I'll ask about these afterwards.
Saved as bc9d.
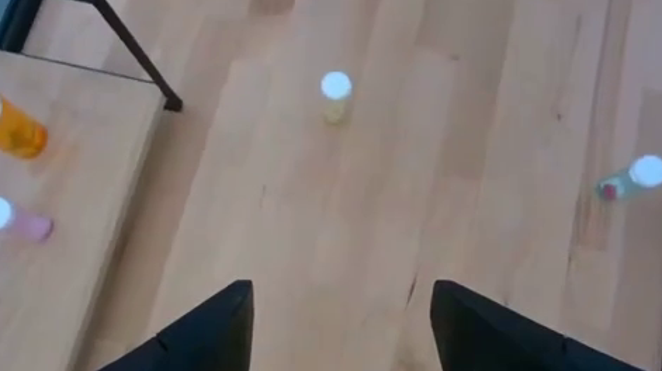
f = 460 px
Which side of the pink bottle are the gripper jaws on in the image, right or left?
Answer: Right.
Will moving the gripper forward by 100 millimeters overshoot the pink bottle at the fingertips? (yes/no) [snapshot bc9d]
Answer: No.
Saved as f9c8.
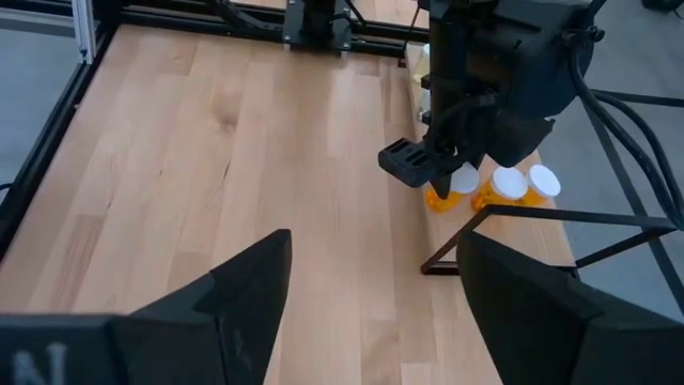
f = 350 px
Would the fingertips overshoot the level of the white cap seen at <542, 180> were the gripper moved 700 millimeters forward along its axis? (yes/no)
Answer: Yes.
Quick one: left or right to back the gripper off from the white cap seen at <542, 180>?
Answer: Left.
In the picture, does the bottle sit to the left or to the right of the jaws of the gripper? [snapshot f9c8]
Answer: Right.
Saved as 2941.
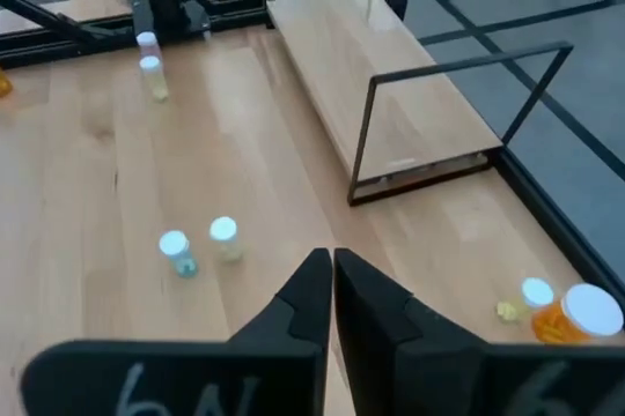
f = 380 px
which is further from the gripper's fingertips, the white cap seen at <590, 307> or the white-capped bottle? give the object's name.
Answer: The white cap.
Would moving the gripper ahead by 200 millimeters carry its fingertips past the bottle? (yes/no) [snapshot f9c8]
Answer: No.
